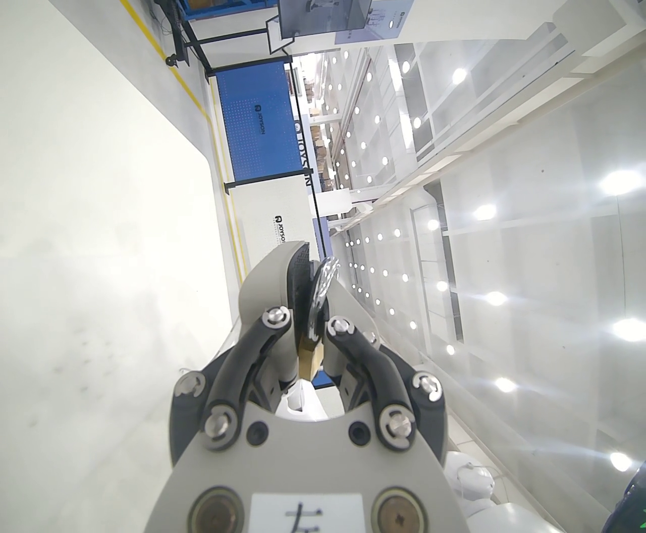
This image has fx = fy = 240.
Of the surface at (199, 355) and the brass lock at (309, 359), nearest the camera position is the brass lock at (309, 359).
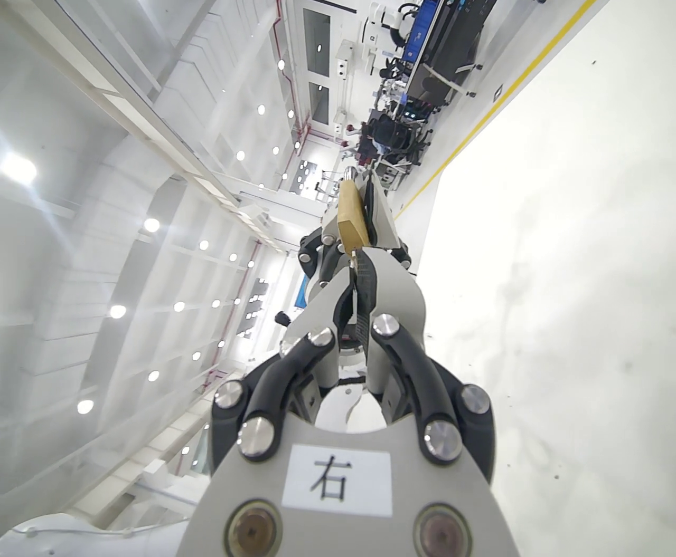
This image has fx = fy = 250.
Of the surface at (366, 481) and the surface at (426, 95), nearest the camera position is the surface at (366, 481).
